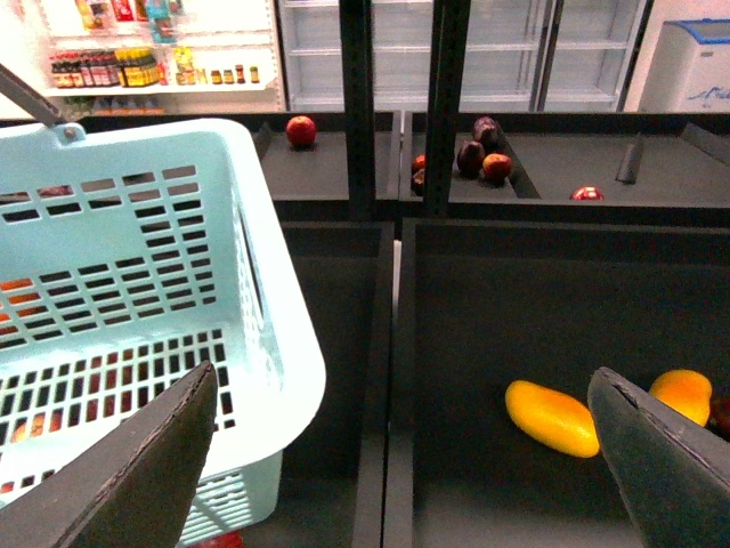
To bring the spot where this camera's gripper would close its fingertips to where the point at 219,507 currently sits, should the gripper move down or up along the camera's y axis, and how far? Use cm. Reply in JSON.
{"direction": "down", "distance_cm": 10.9}

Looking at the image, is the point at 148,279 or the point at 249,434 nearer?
the point at 249,434

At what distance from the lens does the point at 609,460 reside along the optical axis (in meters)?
0.091

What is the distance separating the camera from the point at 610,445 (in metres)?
0.093

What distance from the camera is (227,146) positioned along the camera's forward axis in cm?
34.6

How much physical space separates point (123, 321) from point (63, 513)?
16.30 inches

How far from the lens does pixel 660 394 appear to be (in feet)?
1.833

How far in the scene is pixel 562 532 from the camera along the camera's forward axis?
0.464 metres

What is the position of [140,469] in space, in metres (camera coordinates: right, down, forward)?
(-0.035, 0.030, 0.070)

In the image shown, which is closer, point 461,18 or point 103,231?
point 103,231

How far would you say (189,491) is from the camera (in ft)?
0.283

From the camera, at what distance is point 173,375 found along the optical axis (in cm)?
40.9

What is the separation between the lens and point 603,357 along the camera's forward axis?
0.660 m

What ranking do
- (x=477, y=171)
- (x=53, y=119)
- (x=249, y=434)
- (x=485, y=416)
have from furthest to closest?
(x=477, y=171) > (x=485, y=416) > (x=53, y=119) > (x=249, y=434)

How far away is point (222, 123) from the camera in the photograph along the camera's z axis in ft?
1.182

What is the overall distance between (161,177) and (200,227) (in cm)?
5.3

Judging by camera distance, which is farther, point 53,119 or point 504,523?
point 504,523

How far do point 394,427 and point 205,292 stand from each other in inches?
9.94

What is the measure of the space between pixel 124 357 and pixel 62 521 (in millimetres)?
413

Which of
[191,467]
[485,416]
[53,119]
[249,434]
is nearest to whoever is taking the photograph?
[191,467]

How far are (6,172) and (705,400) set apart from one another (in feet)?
2.434

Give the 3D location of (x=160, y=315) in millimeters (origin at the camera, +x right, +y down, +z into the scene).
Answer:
(-196, 35, 433)

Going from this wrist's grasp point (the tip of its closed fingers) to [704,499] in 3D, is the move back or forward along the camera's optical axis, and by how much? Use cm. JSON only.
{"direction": "back", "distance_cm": 3.0}

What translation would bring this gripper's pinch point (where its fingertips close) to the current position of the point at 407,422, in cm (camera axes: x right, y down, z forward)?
(4.0, 14.1, 41.5)

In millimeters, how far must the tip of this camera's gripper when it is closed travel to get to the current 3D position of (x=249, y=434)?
100

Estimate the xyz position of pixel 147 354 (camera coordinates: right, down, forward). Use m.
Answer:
(-0.206, 0.071, 0.428)
